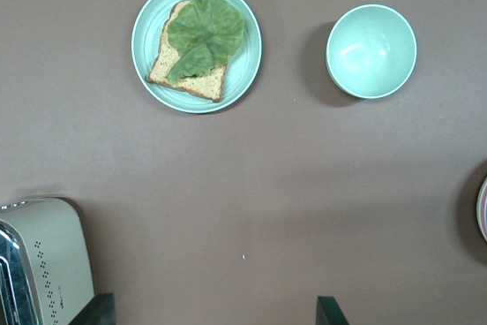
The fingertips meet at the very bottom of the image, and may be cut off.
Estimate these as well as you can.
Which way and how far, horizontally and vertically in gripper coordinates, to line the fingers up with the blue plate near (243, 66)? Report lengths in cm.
2.0 centimetres to the right, then 21.6 centimetres up

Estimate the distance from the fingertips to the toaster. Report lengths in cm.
~33.8 centimetres

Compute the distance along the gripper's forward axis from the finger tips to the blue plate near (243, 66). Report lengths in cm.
~39.3 centimetres

